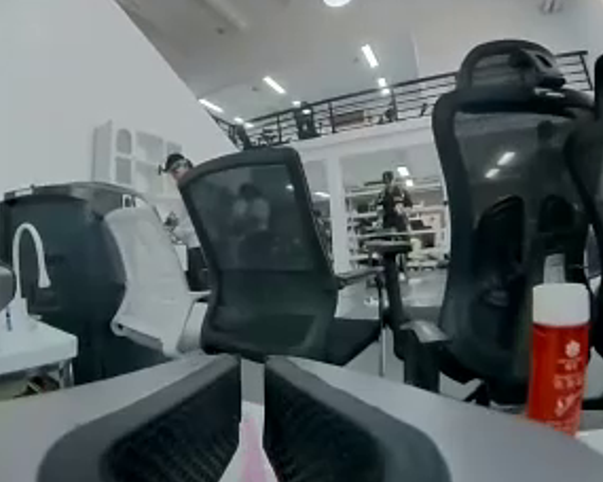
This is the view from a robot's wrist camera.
Estimate the camera's range to the surface at (x=210, y=96). In feet, please. Return JSON.
Answer:
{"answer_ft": 21.8}
Give me the depth of the surface at (x=62, y=123). In feet, please. Return JSON.
Answer:
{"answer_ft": 6.5}
Compute the norm of the vector from the surface at (x=403, y=83) to the surface at (x=210, y=96). In feet, please. Return JSON.
Answer:
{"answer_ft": 13.9}
Verify: the surface at (x=290, y=157) has smaller depth from the camera than the surface at (x=324, y=7). Return JSON.
Answer:
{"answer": true}
Do you think the surface at (x=20, y=110) or the surface at (x=407, y=151) is closer to the camera? Return JSON.
Answer:
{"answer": "surface at (x=20, y=110)"}
